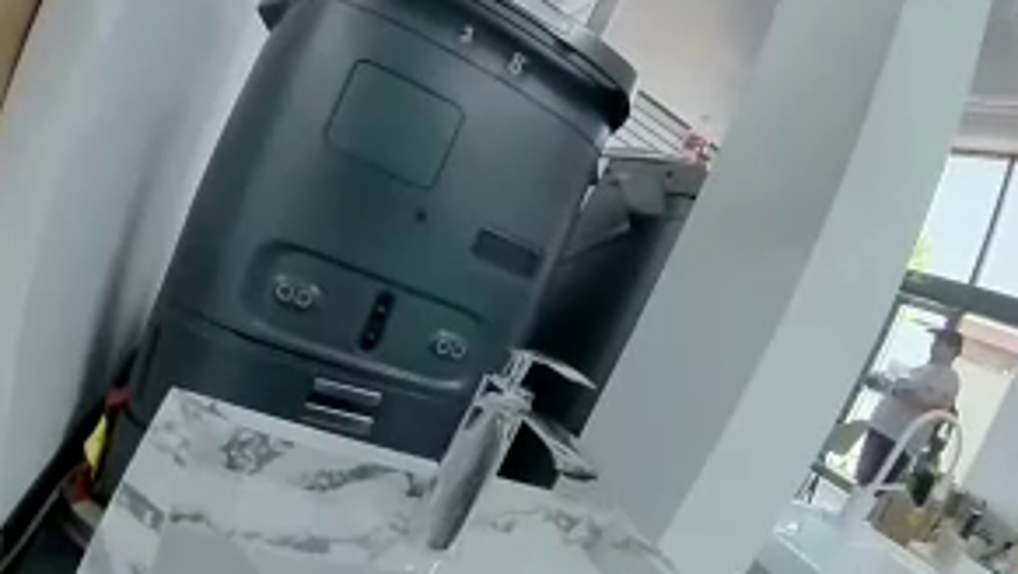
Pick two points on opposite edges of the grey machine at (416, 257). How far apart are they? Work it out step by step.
True size ≈ 51.8 cm
Edges: (201, 179), (540, 302)
Size in pixels = sqrt((540 - 201)^2 + (302 - 179)^2) = 361 px
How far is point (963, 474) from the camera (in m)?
3.940
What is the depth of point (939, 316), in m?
4.518
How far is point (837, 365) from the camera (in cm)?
61.0
